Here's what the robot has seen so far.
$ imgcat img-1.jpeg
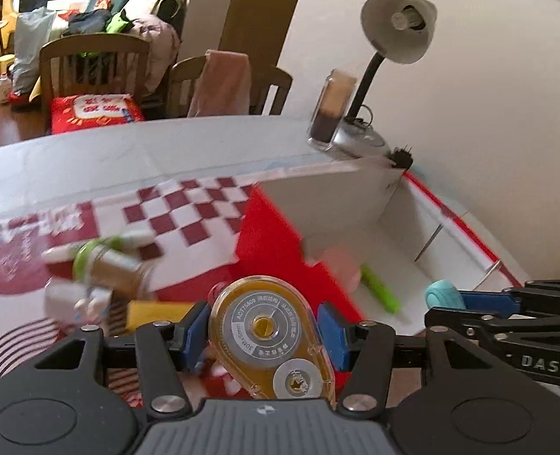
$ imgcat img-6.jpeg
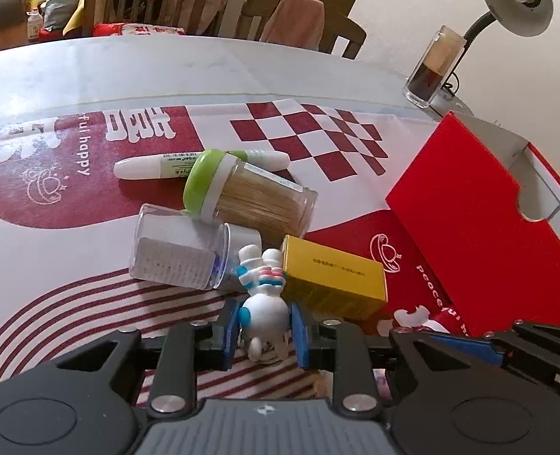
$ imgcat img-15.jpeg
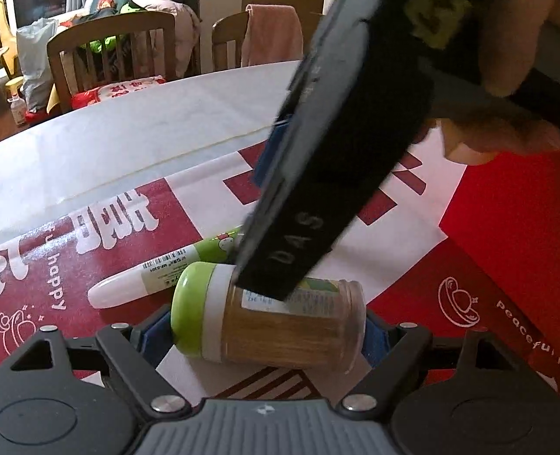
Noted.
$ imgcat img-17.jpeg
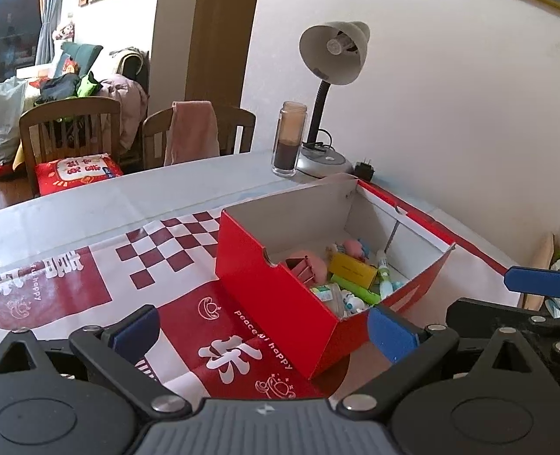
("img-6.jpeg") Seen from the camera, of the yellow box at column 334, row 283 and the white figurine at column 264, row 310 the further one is the yellow box.
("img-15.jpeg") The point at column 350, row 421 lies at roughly 55 millimetres from the camera.
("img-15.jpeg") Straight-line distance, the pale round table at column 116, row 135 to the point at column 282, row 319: 267 millimetres.
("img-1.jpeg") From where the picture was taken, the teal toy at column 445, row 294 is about 211 millimetres away.
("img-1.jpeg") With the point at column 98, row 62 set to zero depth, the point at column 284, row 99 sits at -202 millimetres.
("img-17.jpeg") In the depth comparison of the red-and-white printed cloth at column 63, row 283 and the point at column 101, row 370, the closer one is the point at column 101, row 370.
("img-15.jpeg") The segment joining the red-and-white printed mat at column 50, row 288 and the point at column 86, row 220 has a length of 61 millimetres.
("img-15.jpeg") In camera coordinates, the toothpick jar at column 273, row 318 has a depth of 121 millimetres.
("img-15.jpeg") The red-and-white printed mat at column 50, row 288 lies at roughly 163 millimetres from the camera.
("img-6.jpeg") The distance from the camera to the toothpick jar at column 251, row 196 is 194 millimetres.
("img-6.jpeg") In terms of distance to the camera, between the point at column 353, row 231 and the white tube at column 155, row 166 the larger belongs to the point at column 353, row 231.
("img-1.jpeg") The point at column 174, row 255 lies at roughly 376 millimetres from the camera.
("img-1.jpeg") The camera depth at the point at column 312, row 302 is 285 millimetres.
